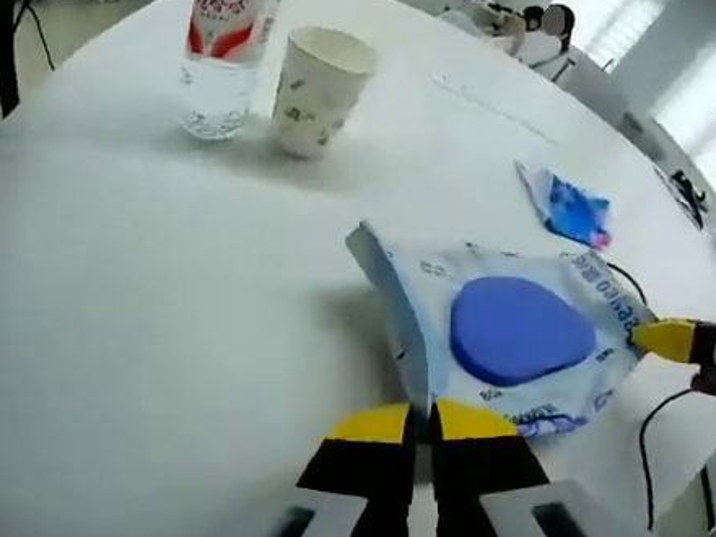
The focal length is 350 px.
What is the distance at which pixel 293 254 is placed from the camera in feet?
0.65

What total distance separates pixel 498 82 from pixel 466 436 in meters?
0.71

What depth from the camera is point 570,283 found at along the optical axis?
8.63 inches

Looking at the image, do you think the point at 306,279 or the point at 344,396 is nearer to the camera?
the point at 344,396

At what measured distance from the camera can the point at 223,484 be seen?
0.391ft

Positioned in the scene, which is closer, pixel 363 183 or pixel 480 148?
pixel 363 183

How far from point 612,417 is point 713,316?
0.61 meters

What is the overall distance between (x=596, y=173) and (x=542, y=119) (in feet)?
0.50

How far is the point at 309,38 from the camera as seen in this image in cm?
20.2

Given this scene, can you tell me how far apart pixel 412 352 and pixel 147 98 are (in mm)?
281

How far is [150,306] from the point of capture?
0.492 ft

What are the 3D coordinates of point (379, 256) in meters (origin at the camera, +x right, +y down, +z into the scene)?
(0.010, -0.005, 0.151)

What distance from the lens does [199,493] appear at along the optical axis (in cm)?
11.3

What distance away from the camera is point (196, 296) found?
16.2 centimetres

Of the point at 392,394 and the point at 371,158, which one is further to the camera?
the point at 371,158

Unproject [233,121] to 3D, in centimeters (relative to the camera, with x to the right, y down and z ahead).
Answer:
(-9.4, -10.3, 22.2)

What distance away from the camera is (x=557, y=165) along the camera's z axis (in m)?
0.44
